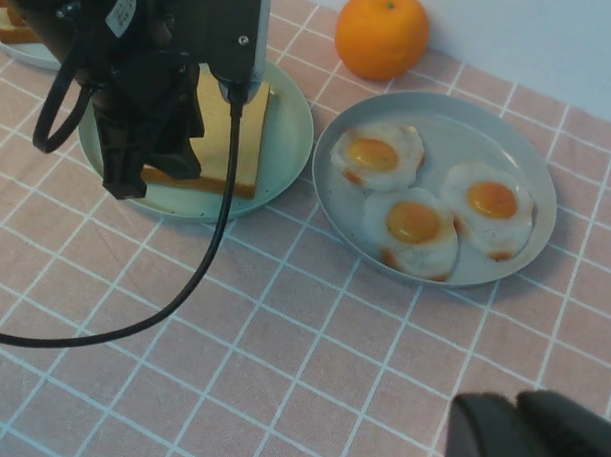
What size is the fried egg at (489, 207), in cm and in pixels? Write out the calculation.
Actual span: about 8.3 cm
Edges: (453, 168), (525, 245)
Span in pixels = sqrt((525 - 453)^2 + (245 - 168)^2) = 105 px
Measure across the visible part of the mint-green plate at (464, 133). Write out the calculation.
Actual span: about 18.8 cm
Edges: (316, 189), (554, 189)
Span in pixels = 554 - 316 = 238 px
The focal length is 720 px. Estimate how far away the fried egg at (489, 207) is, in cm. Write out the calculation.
Depth = focal length * actual span / span in pixels = 720 * 8.3 / 105 = 56.9 cm
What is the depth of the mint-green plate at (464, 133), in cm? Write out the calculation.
Depth = focal length * actual span / span in pixels = 720 * 18.8 / 238 = 56.9 cm
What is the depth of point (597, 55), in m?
0.603
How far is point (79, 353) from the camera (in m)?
0.485
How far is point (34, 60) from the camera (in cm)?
61.0
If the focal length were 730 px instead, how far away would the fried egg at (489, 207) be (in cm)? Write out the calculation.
Depth = focal length * actual span / span in pixels = 730 * 8.3 / 105 = 57.7 cm
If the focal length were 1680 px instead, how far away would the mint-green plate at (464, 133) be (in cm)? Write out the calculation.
Depth = focal length * actual span / span in pixels = 1680 * 18.8 / 238 = 132.7 cm
